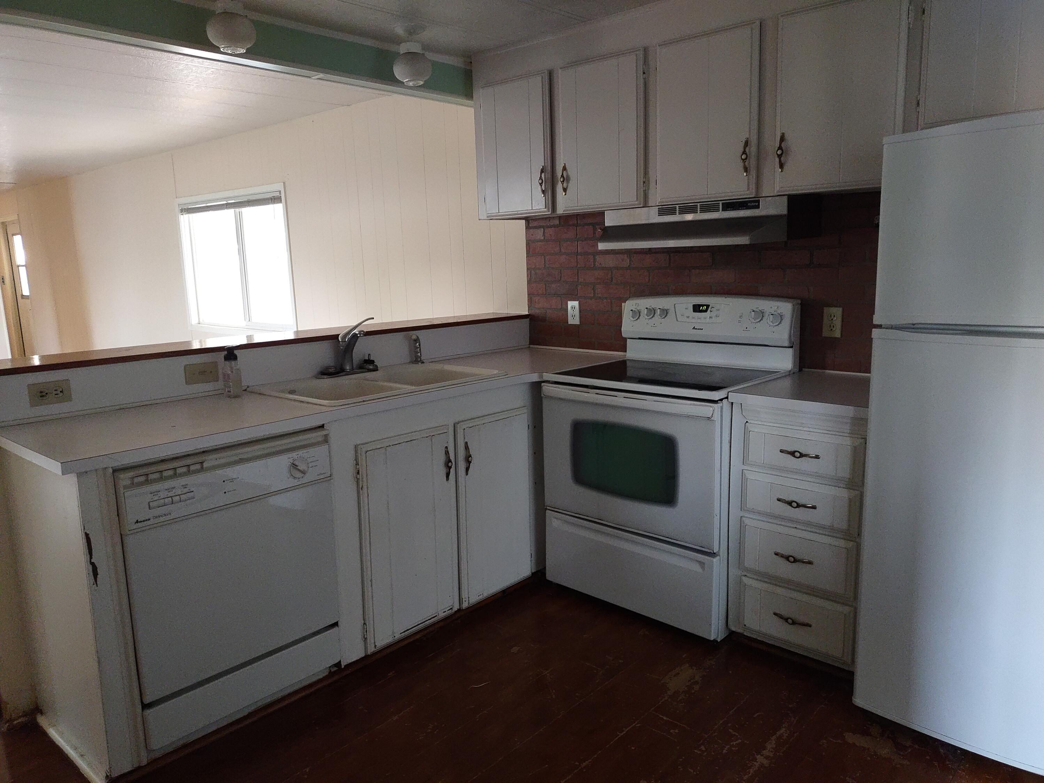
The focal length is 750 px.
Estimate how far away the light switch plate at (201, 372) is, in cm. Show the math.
Edges: (184, 374), (219, 370)
True span ≈ 12.4 cm
Span in the image = √((219 − 184)² + (374 − 370)²) = 35 px
Distance = focal length × true span ÷ span in the image = 750 × 12.4 ÷ 35 = 265.7 cm
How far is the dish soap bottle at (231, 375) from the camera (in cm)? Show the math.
Edges: (228, 347), (234, 397)
True span ≈ 17.3 cm
Span in the image = √((234 − 228)² + (397 − 347)²) = 50 px
Distance = focal length × true span ÷ span in the image = 750 × 17.3 ÷ 50 = 259.5 cm
